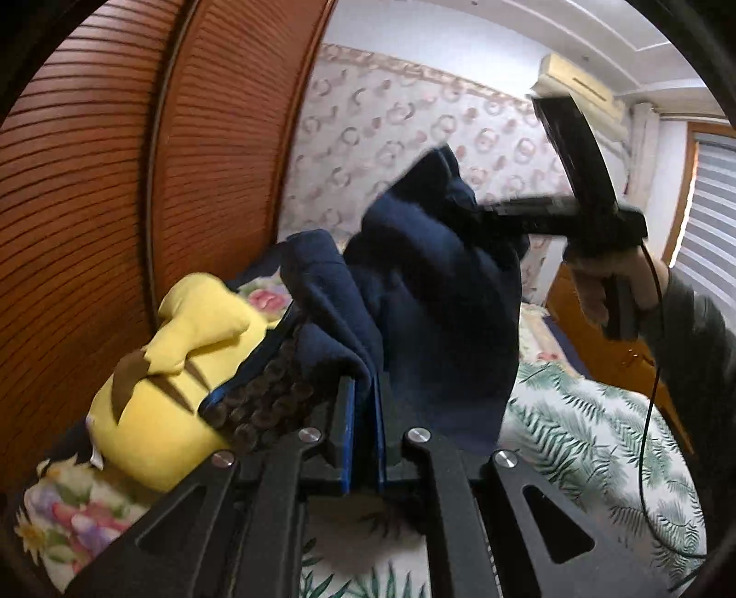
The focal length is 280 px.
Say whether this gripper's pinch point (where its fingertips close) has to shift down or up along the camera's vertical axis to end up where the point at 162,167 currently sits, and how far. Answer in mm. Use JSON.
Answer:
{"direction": "up", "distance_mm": 328}

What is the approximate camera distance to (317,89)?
1602 millimetres

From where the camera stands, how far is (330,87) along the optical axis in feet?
5.211

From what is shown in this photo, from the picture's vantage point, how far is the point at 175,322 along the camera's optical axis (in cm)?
33.6

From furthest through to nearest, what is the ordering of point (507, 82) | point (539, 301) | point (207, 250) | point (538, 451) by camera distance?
point (539, 301) > point (507, 82) > point (207, 250) > point (538, 451)

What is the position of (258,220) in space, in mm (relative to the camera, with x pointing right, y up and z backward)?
(-422, 339, -1029)

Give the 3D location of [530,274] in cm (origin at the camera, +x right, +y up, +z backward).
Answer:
(133.9, 25.4, -200.9)

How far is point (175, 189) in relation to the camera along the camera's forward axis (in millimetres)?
511

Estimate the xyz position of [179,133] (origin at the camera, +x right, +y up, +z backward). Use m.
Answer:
(-0.413, 0.382, -0.438)

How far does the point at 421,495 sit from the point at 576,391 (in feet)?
1.424

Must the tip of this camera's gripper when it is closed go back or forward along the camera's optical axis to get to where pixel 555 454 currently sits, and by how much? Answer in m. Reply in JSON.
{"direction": "forward", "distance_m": 0.102}

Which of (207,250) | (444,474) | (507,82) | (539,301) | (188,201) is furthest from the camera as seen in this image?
(539,301)

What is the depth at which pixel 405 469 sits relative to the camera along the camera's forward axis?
0.068 m

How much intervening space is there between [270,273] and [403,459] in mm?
902

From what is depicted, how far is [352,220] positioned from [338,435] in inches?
82.13

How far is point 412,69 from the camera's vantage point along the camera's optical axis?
1470 mm

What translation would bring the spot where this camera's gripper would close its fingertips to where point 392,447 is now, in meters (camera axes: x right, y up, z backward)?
(0.008, -0.007, 0.056)

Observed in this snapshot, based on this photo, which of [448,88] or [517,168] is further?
[517,168]

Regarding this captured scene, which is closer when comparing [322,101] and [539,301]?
[322,101]

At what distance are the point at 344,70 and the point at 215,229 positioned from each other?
1691 mm

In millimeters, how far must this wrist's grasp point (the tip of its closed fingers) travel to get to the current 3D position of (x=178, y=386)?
293

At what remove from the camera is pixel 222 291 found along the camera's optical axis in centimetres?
41.7

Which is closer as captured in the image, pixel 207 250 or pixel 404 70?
pixel 207 250

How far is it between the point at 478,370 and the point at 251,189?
0.983 metres

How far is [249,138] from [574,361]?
156.7 cm

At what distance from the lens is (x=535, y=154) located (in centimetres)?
161.0

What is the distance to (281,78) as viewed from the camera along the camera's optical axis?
2.381 feet
